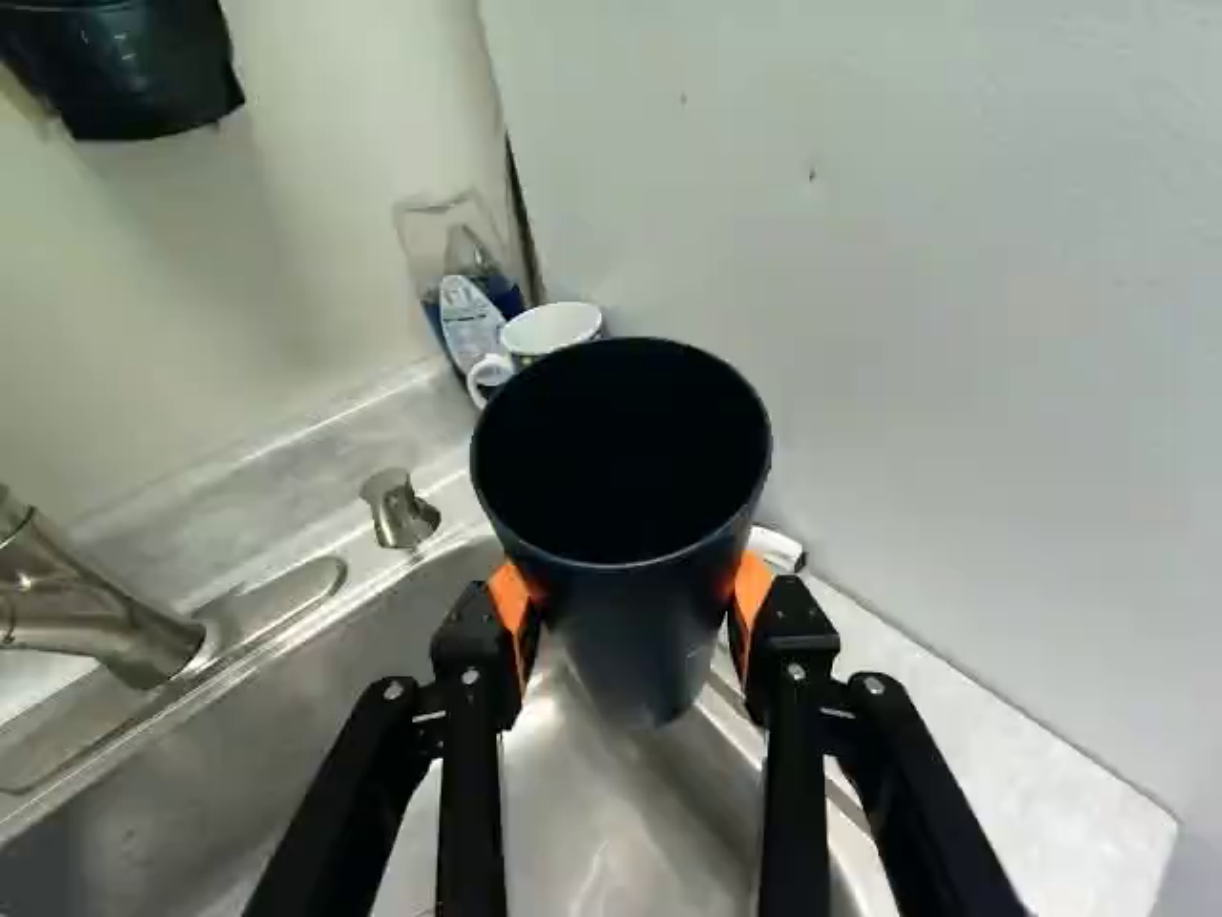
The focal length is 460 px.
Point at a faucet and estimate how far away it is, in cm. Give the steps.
Position in the image: (405, 520)
Opposite edges: (369, 478), (420, 542)
Apparent span = √((420 − 369)² + (542 − 478)²) = 82 px
Physical span ≈ 7.3 cm
Depth = focal length × physical span / apparent span = 460 × 7.3 / 82 = 41.0 cm
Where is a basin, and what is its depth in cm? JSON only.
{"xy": [625, 822], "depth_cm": 41.5}
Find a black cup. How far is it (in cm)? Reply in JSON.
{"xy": [621, 457], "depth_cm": 18.0}
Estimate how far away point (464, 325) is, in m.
0.41
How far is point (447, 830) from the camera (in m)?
0.09
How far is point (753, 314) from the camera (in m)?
0.28
